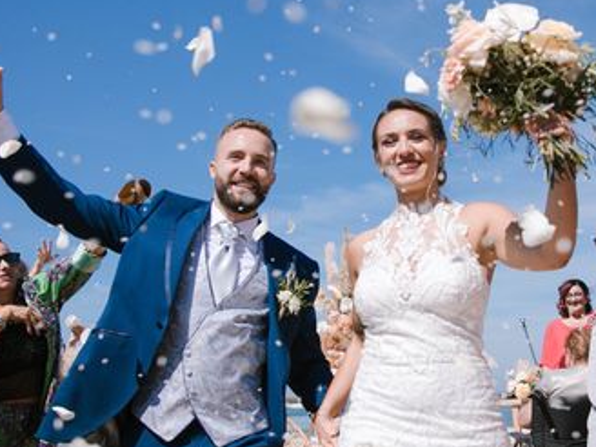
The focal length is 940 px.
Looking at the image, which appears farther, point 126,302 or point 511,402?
point 511,402

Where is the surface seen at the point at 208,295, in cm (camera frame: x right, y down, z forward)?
(-38, 30, 404)

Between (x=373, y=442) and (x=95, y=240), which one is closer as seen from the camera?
(x=373, y=442)

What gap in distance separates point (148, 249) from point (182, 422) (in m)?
0.75

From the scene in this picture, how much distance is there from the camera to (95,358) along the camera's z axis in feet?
12.9

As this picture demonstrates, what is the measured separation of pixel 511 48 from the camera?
122 inches

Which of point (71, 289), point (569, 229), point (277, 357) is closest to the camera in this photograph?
point (569, 229)

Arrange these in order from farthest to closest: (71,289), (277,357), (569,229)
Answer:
(71,289), (277,357), (569,229)

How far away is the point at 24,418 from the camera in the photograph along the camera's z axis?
18.5 feet

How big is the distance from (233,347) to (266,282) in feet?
1.11

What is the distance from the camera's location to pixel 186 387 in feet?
12.7

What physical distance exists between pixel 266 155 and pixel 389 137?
0.73 meters

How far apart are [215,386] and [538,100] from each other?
1.74 meters

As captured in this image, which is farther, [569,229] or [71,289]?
[71,289]

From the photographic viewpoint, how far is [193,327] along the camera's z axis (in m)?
4.00

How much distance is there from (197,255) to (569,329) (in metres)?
5.32

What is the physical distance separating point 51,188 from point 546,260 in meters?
2.16

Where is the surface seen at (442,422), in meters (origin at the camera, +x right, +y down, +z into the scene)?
(0.52, 0.71, 3.34)

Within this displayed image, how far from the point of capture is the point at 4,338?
556cm

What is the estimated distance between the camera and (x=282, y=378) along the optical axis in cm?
398

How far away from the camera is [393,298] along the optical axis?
3525mm

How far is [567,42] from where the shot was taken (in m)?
3.09

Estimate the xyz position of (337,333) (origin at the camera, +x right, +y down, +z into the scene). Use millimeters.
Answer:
(431, 1203, 10321)
